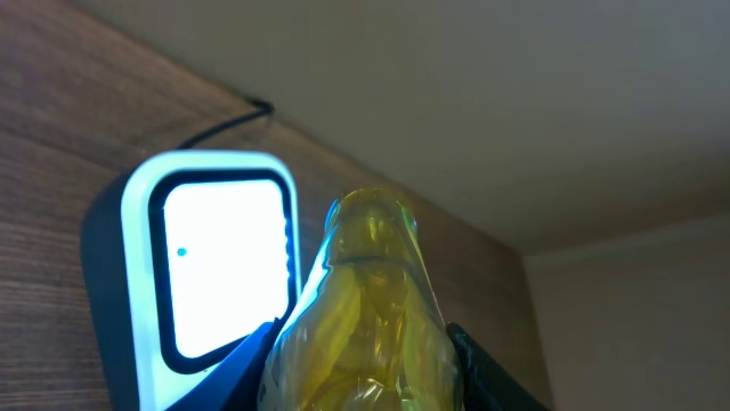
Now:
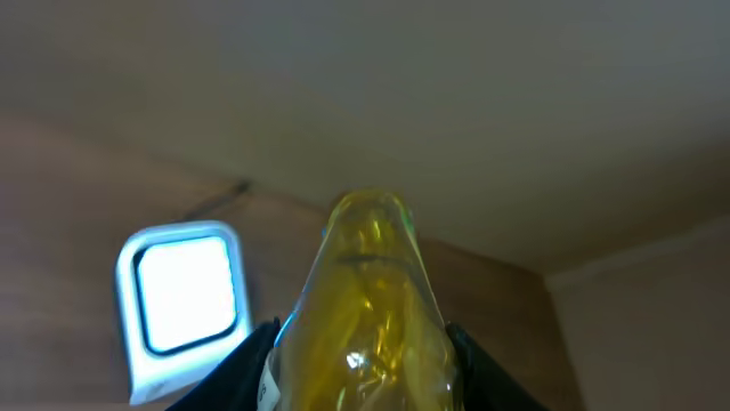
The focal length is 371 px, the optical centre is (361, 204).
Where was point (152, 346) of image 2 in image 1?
[177, 351]
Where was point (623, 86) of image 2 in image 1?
out of view
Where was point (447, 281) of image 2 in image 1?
[453, 254]
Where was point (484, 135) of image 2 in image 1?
[589, 91]
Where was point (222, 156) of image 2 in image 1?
[251, 51]
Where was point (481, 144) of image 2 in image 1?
[577, 102]
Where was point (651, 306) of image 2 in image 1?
[626, 295]
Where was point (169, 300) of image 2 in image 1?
[204, 269]
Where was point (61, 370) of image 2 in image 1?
out of view
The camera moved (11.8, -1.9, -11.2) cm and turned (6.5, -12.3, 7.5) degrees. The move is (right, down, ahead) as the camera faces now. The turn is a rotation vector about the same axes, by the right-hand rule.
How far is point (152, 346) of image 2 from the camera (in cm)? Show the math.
In image 1: (177, 351)
Lens distortion: small
Corrected for the turn = (177, 351) rotated by (-6.5, 12.3, -7.5) degrees = (283, 407)
Shift in x = 283 - 152 = 131 px
Pixels from centre = 283 - 361 = -78 px
Depth = (focal length * move right - pixels from centre * move ahead) / shift = (371 * 11.8 - (-78) * (-11.2)) / 131 = (4377.8 - 873.6) / 131 = 3504.2 / 131 = 26.7 cm
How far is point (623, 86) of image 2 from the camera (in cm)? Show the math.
In image 1: out of view, so can't triangulate
Estimated depth ≈ 34.2 cm
